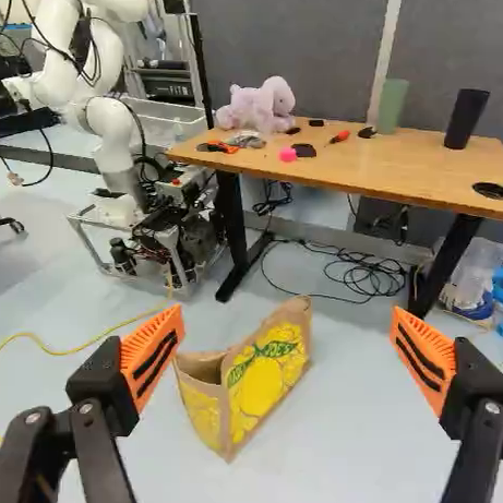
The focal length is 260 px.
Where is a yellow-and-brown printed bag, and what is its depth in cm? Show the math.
Position in the image: (265, 384)
Endpoints: (187, 415), (310, 355)
Size in pixels = sqrt((310 - 187)^2 + (415 - 355)^2) = 137 px
Real size: about 44.4 cm
Distance from the camera = focal length * real size / size in pixels = 260 * 44.4 / 137 = 84.3 cm
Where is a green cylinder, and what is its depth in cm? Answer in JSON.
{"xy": [392, 104], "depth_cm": 91.8}
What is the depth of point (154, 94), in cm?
315.9
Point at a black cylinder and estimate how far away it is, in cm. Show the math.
Position in the image: (464, 118)
Endpoints: (452, 114), (477, 122)
Size in pixels = sqrt((477 - 452)^2 + (122 - 114)^2) = 26 px
Real size: about 7.9 cm
Distance from the camera = focal length * real size / size in pixels = 260 * 7.9 / 26 = 79.0 cm
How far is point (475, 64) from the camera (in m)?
0.905
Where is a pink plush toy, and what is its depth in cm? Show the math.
Position in the image: (258, 104)
Endpoints: (230, 100), (294, 108)
Size in pixels = sqrt((294 - 230)^2 + (108 - 100)^2) = 64 px
Real size: about 23.4 cm
Distance from the camera = focal length * real size / size in pixels = 260 * 23.4 / 64 = 95.1 cm
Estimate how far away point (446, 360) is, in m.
0.099
